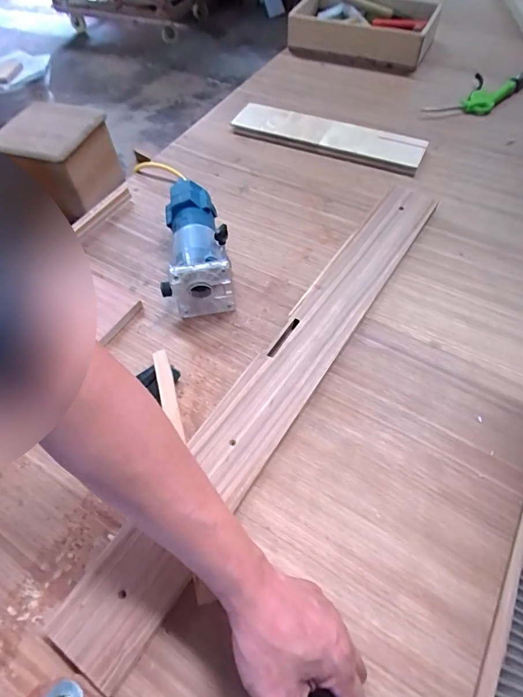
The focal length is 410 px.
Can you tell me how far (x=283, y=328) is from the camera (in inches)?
21.77

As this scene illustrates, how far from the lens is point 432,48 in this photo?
0.886 m

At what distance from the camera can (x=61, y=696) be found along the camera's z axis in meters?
0.319

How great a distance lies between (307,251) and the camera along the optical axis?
629mm

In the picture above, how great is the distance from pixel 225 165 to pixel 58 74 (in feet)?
7.195

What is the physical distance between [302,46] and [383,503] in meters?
0.967

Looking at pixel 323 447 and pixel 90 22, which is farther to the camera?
pixel 90 22

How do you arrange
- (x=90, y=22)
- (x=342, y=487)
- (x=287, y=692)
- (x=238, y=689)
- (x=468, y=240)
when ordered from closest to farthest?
(x=287, y=692) < (x=238, y=689) < (x=342, y=487) < (x=468, y=240) < (x=90, y=22)

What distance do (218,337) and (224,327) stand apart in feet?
0.062

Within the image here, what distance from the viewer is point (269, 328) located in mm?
556

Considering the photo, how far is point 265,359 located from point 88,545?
0.281 meters

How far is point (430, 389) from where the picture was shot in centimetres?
50.3

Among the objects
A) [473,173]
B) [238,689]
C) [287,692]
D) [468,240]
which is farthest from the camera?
[473,173]

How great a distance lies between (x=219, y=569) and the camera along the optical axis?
307mm

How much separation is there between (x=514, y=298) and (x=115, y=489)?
0.561m

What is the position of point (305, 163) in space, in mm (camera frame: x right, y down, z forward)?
(81, -338, 742)

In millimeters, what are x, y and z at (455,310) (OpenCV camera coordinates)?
(270, -54, 567)

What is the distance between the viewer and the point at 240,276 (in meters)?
0.605

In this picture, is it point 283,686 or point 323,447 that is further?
point 323,447

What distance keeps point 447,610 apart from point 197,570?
24.3 centimetres

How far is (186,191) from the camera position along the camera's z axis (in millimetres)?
589

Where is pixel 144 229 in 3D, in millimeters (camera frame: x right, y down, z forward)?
(-192, -195, 665)
